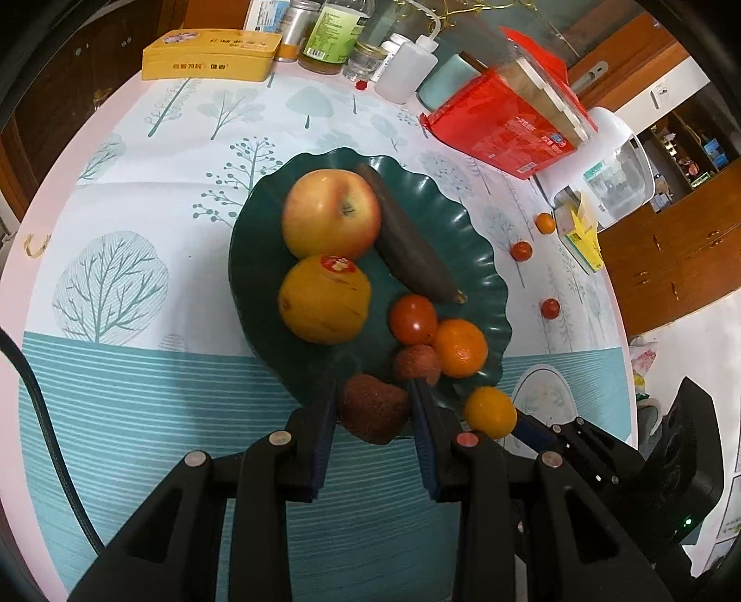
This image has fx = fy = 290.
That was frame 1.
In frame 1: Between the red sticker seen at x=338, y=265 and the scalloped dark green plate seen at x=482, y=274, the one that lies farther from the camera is the scalloped dark green plate.
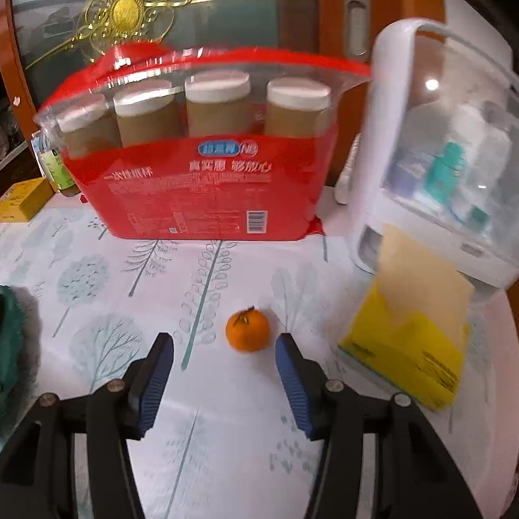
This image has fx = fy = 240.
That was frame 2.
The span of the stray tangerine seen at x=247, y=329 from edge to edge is four centimetres.
